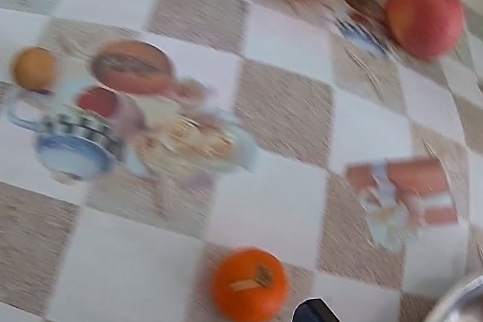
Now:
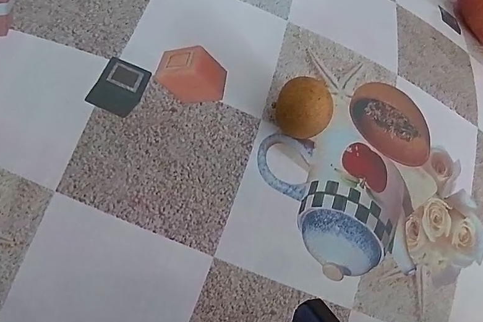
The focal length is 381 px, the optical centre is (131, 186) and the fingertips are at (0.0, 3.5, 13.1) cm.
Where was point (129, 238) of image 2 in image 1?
out of view
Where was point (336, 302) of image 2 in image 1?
[66, 200]
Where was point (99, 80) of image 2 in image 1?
out of view
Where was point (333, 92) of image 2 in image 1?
[74, 56]
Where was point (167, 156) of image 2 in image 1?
out of view
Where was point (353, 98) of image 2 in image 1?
[94, 57]
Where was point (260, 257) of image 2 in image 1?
[5, 170]
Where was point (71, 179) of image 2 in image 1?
out of view
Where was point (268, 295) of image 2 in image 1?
[8, 195]
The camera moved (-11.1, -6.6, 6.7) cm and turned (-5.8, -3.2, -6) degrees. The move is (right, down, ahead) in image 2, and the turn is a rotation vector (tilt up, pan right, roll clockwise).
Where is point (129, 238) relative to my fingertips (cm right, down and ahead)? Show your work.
Same point in image 1: out of view, so can't triangulate
Estimated depth ≈ 14.6 cm
Right of the camera = (x - centre x) · depth / focal length = (129 - 131) · 14.6 / 381 = -0.1 cm
Down from the camera = (y - centre y) · depth / focal length = (238 - 186) · 14.6 / 381 = 2.0 cm
From the fingertips = (right, down, depth) - fingertips = (-0.1, 2.0, 14.6) - (0.0, 3.5, 13.1) = (-0.1, -1.5, 1.5) cm
Would closing now pinch that exact spot? no
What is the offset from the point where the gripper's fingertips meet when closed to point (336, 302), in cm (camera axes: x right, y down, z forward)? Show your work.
Same point in image 1: (66, 200)
Lens distortion: too large to triangulate
Estimated depth ≈ 14.0 cm
Right of the camera ≈ 8.8 cm
Down from the camera ≈ 4.9 cm
From the fingertips = (right, down, depth) - fingertips = (8.8, 4.9, 14.0) - (0.0, 3.5, 13.1) = (8.8, 1.4, 0.9) cm
Would closing now pinch that exact spot? no
